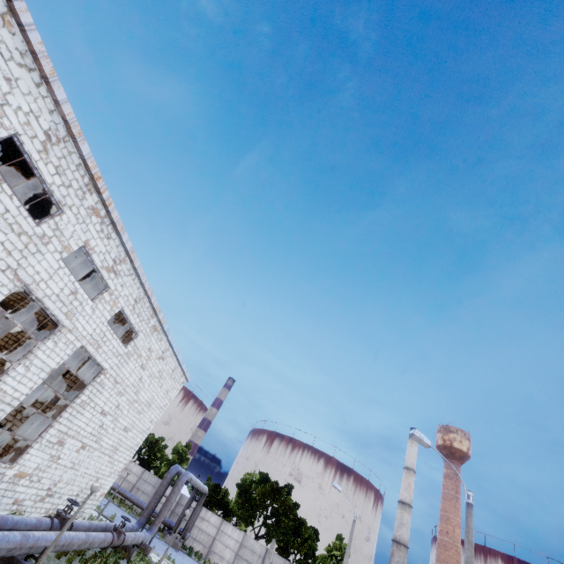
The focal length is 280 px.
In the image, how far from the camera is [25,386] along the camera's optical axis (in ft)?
39.0

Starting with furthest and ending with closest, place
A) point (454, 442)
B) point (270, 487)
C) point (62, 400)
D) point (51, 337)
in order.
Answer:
1. point (454, 442)
2. point (270, 487)
3. point (62, 400)
4. point (51, 337)

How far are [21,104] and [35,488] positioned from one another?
17.5m

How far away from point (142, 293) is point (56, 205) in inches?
271

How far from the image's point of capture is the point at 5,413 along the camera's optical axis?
11.5 meters

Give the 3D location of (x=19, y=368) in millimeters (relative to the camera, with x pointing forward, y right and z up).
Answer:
(11383, -10582, -3504)

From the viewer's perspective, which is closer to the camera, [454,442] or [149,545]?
[149,545]

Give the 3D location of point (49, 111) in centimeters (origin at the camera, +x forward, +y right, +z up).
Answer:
(926, -762, 560)

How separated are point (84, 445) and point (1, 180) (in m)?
15.2

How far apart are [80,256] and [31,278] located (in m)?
6.32

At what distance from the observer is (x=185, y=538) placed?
94.1 ft

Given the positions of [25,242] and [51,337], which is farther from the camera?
[51,337]

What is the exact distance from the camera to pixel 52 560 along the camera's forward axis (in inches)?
475

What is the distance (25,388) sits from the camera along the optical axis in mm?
11883

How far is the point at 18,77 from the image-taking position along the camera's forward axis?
828 centimetres

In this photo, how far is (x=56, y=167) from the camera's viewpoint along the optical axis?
10.0 metres

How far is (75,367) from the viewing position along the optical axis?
1675 cm

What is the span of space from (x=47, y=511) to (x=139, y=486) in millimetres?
23132

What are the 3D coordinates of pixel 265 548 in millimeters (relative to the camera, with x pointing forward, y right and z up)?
(31562, -1825, -29836)

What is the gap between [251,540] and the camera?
31922mm

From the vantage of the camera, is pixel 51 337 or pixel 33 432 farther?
pixel 33 432

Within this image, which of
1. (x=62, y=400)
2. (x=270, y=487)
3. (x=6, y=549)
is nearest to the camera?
(x=6, y=549)

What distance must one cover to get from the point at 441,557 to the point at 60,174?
84.8 metres
